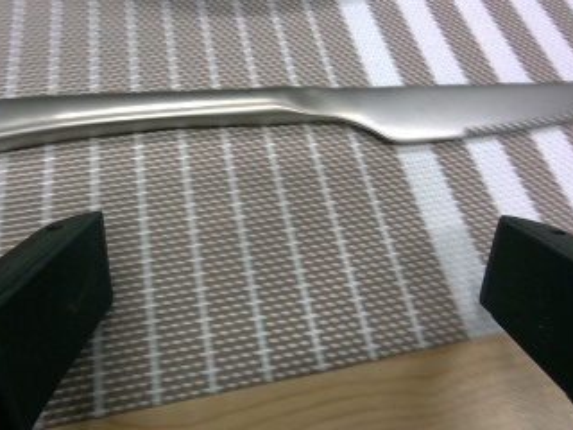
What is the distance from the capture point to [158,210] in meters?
0.104

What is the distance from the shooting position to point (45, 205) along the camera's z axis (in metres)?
0.101

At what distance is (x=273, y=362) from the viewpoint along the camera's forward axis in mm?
91

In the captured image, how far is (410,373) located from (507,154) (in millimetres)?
74

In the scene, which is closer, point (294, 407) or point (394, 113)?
point (294, 407)

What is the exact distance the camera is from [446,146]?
12.3cm

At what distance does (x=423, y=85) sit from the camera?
133mm

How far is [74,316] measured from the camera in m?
0.069

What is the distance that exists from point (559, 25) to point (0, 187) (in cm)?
19.9

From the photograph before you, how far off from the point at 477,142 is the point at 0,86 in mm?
150

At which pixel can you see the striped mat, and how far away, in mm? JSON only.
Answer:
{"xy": [239, 249], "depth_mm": 102}

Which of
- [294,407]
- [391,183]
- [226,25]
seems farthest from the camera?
[226,25]

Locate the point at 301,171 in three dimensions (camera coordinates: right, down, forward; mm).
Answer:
(4, -13, 114)

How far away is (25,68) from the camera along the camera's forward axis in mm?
119

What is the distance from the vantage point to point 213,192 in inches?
4.25

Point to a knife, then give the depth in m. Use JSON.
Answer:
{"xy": [239, 111], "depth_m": 0.115}

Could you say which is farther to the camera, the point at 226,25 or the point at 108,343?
the point at 226,25

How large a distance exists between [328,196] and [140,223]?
52mm

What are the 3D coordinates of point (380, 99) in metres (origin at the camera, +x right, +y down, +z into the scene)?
(0.029, -0.036, 0.122)
